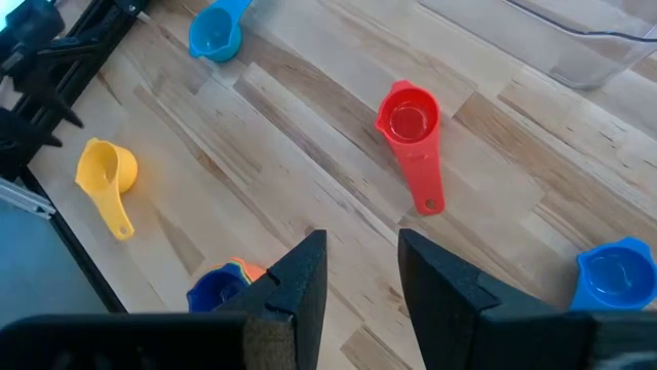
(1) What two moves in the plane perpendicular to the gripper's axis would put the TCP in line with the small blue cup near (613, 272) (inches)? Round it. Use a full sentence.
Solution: In the tool frame, pointing the fingers straight at the small blue cup near (613, 272) calls for a shift of 9 inches right and 4 inches down.
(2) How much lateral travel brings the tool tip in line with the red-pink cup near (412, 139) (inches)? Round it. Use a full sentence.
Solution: The lateral shift required before the jaws line up with the red-pink cup near (412, 139) is 3 inches right.
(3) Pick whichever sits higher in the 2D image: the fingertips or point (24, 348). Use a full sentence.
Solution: The fingertips are higher in the 2D image.
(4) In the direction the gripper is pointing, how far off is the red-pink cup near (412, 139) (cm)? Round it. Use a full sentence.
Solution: Depth-wise, along the approach, the red-pink cup near (412, 139) lies in front of the fingers by 25 centimeters.
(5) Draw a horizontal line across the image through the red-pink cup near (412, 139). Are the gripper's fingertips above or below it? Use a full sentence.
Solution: In the image, the gripper's fingertips are below the red-pink cup near (412, 139).
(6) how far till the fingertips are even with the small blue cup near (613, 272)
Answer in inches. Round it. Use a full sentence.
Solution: Projected onto the approach axis, the distance from the fingertips to the small blue cup near (613, 272) comes to 6 inches.
